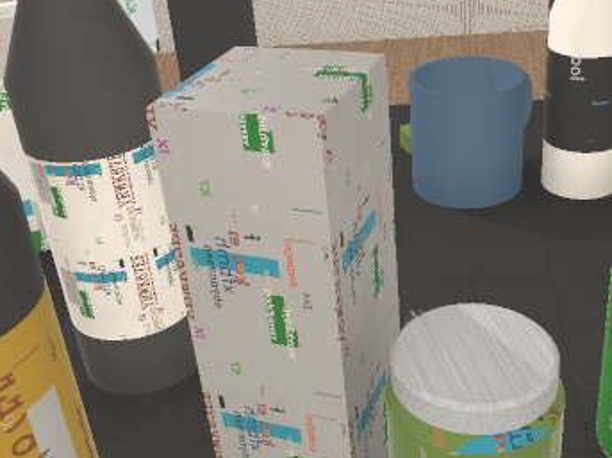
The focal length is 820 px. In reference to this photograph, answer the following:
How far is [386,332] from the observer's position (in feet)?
1.26

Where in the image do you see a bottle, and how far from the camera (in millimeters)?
(90, 129), 398 millimeters

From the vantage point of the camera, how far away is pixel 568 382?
0.45 metres

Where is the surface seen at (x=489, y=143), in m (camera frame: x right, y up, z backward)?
(0.138, 0.064, -0.604)

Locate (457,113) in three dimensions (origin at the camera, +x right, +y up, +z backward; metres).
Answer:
(0.112, 0.085, -0.593)

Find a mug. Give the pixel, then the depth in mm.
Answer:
[468,130], 598 mm

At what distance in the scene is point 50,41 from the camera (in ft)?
1.26

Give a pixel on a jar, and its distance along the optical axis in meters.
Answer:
(475, 448), 0.299 meters

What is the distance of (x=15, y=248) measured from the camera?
28.5 centimetres

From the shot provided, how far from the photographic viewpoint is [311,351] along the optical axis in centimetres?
33.5

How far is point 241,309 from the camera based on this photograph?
0.34m

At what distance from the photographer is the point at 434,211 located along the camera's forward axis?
63.3cm

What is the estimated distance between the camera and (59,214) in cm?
42.6
